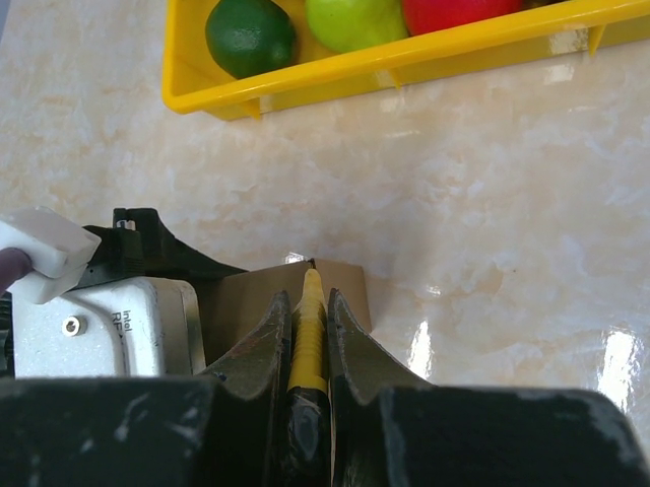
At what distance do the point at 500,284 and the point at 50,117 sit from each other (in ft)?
1.761

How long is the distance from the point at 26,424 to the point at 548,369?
0.281 metres

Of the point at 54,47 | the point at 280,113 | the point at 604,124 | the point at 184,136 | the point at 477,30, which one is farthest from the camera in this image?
the point at 54,47

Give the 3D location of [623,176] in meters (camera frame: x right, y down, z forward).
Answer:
(0.187, -0.044, 0.247)

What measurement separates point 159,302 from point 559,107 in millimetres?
278

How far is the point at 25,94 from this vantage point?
20.02 inches

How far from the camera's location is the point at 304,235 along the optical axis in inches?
12.96

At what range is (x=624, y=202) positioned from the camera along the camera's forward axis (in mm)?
245

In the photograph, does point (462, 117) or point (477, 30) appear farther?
point (462, 117)

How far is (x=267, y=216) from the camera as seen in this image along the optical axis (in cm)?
34.5

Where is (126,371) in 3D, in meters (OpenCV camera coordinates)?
(-0.054, 0.034, 0.107)

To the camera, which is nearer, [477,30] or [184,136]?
[477,30]

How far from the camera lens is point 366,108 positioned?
32.0 centimetres

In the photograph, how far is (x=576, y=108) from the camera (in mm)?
261

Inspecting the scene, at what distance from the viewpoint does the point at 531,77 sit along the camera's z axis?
0.274m

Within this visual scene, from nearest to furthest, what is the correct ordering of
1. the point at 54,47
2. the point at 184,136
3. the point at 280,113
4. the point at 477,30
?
the point at 477,30
the point at 280,113
the point at 184,136
the point at 54,47

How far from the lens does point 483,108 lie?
0.284m

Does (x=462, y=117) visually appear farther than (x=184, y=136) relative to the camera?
No

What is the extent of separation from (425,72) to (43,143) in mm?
462

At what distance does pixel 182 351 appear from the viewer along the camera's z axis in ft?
0.384

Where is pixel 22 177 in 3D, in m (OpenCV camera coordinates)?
(-0.377, -0.087, 0.491)

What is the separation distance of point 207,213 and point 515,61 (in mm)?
278

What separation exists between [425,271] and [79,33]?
1.645 ft
